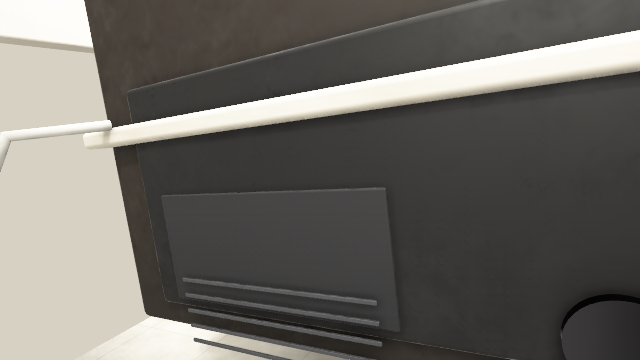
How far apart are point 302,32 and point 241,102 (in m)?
0.153

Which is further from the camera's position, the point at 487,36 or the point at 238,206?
the point at 238,206

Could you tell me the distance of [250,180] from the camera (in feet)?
2.164

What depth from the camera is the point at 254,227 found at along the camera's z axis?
0.667 meters

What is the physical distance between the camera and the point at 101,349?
1577 mm

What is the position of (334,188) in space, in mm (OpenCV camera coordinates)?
(22, 13, 583)

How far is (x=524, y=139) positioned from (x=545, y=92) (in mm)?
56

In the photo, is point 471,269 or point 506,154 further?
point 471,269

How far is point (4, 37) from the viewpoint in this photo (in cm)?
123.9

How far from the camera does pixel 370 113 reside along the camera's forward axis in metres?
0.534

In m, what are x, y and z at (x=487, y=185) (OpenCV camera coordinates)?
(0.209, 0.007, 0.477)

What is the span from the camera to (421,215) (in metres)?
0.524

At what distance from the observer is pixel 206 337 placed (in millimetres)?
1567

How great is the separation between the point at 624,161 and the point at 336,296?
0.411m

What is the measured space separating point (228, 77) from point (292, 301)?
0.396m

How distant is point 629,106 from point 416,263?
304 mm

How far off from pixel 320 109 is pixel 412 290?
293 mm

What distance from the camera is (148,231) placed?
2.778 ft

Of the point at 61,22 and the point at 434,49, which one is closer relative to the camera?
the point at 434,49

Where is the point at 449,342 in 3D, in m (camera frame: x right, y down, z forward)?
(0.182, 0.228, 0.537)

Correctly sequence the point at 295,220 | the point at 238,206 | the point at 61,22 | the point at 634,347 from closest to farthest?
the point at 634,347 → the point at 295,220 → the point at 238,206 → the point at 61,22

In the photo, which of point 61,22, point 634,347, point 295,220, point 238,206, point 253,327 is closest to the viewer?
point 634,347

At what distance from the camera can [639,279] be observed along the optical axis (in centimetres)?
41.9
